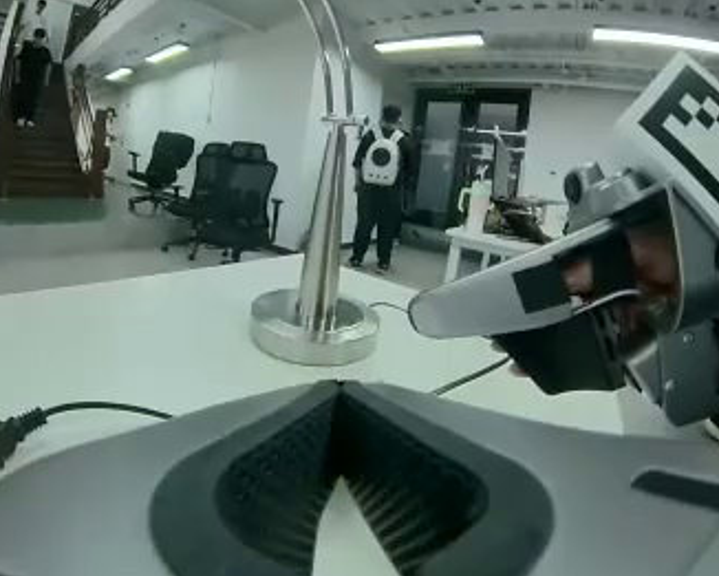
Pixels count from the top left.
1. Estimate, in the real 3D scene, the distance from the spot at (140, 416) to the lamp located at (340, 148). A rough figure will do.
About 0.3 m, straight-line.
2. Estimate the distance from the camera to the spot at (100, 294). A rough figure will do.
Somewhere near 0.4 m.
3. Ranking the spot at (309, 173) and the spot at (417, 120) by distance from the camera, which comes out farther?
The spot at (417, 120).
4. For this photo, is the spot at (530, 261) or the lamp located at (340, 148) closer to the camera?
The spot at (530, 261) is closest.
